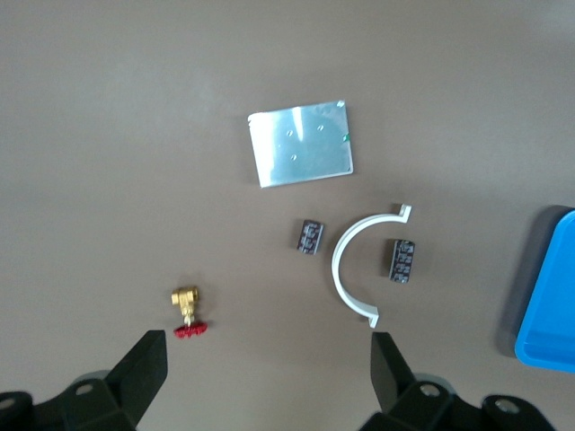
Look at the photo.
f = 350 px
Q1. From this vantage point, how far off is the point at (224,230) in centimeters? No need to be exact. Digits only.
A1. 54

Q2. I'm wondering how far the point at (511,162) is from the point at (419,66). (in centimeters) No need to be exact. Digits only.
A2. 20

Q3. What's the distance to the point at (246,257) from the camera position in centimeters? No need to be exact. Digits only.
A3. 55

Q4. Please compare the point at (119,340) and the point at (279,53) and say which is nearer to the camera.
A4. point at (279,53)

